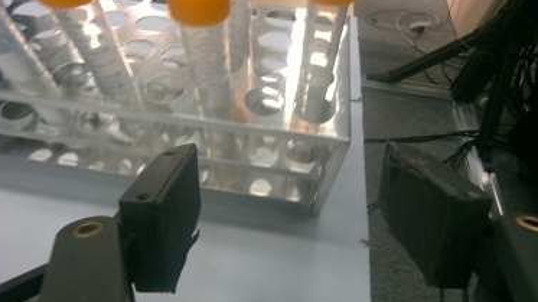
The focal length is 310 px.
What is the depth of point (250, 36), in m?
0.172
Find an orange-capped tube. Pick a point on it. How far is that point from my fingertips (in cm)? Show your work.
Where the fingertips would meet: pixel (292, 187), depth ≈ 11.2 cm
Orange-capped tube: pixel (199, 10), depth ≈ 9.8 cm
Forward = object depth - fingertip depth = 9.8 - 11.2 = -1.4 cm
Right of the fingertips ≈ -3.0 cm
Down from the fingertips ≈ -5.6 cm
Distance = √(forward² + right² + down²) = √((-1.4)² + (-3.0)² + (-5.6)²) = 6.5 cm
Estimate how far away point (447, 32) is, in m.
1.578
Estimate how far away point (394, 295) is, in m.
0.829
